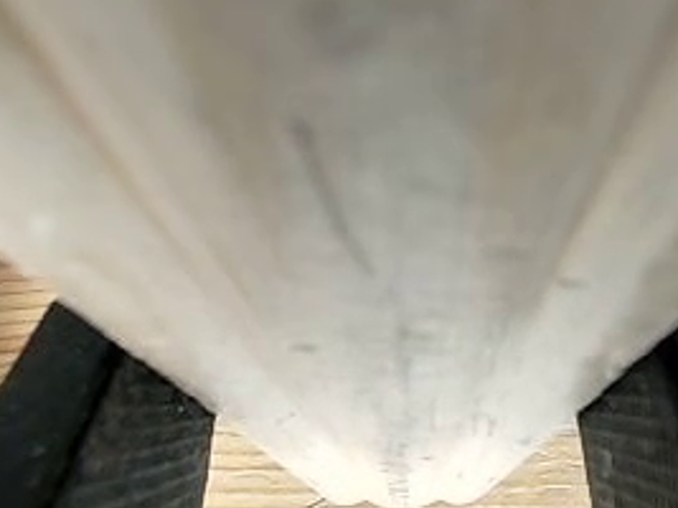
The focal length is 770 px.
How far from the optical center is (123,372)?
0.07m

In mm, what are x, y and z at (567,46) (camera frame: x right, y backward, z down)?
(13, -42, -12)

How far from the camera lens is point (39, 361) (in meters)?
0.07

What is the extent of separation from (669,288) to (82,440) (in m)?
0.05

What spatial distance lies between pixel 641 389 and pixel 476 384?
1.5cm

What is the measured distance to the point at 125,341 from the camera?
0.225 ft

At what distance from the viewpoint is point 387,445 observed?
3.23 inches

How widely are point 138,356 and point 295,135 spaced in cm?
3.2

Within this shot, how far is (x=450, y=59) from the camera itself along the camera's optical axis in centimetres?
4.3

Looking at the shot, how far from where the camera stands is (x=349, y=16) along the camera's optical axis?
4.0cm

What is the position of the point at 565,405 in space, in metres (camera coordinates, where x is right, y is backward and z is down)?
(0.023, -0.080, 0.015)

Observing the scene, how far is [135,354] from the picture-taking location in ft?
0.23

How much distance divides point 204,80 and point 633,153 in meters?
0.03

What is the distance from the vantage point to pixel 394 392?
0.234 feet

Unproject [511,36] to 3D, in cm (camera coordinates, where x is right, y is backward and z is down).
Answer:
(1.0, -4.2, -1.2)

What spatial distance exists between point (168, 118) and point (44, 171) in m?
0.01

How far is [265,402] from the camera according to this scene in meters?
0.08

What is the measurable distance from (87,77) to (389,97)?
0.02m
